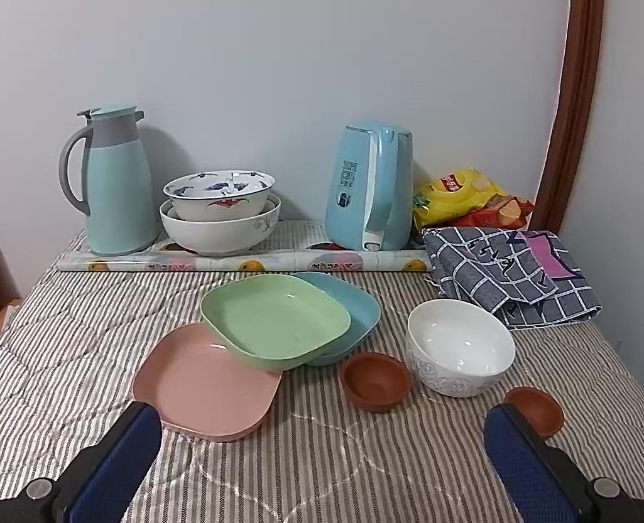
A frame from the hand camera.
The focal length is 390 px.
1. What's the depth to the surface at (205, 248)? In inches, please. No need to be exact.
22 in
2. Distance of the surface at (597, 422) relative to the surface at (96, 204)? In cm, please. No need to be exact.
77 cm
